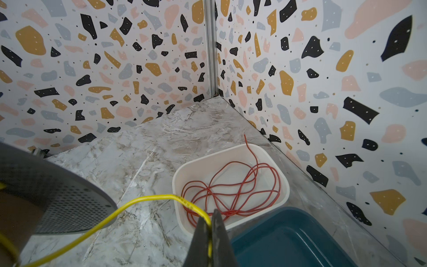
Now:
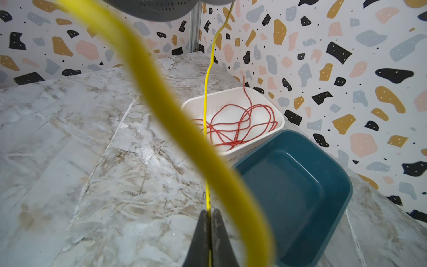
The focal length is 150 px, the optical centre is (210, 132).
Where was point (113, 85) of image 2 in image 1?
[136, 141]
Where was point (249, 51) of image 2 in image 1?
[260, 99]
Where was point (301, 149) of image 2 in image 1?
[313, 235]
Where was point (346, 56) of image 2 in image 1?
[372, 116]
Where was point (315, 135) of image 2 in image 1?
[349, 204]
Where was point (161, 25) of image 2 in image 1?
[181, 81]
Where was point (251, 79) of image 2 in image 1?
[266, 126]
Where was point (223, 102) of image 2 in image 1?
[226, 160]
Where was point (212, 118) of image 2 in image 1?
[212, 178]
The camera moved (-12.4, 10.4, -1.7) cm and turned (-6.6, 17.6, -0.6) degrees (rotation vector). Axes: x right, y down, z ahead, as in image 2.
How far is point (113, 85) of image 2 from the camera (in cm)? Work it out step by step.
Same point in image 1: (136, 141)
Lens distortion: small
Without the rotation = (136, 141) rotated by (6.6, -17.6, 0.6) degrees = (66, 122)
Shift in x = 66 - 113 = -47 px
Pixels from centre = 66 - 210 = -144 px
Depth = (focal length × move right - pixels from centre × move ahead) / shift = (150 × (-12.4) - (-144) × (-1.7)) / (-47) = (-1860 - 244.8) / (-47) = -2104.8 / (-47) = 44.8 cm
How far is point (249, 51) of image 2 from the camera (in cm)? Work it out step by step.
Same point in image 1: (260, 99)
Lens distortion: small, but non-square pixels can throw off triangulation
Depth ≈ 52.4 cm
